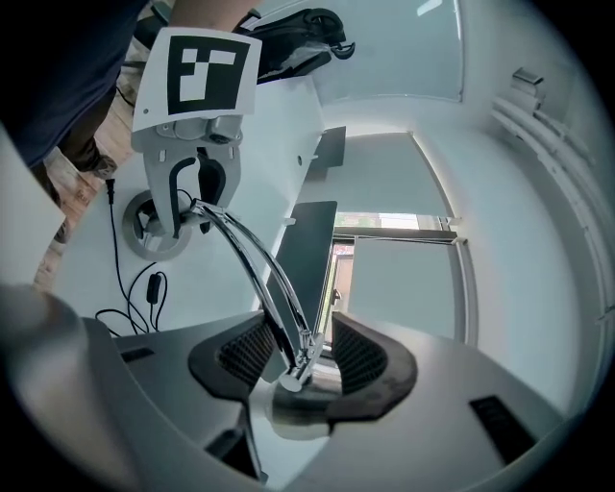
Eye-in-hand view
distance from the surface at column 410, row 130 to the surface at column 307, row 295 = 79.7 in
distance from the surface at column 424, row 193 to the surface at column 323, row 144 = 34.6 in
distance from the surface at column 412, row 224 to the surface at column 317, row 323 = 31.9 in
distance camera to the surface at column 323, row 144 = 43.2 in
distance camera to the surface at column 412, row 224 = 31.2 in
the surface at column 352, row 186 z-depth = 39.4 in
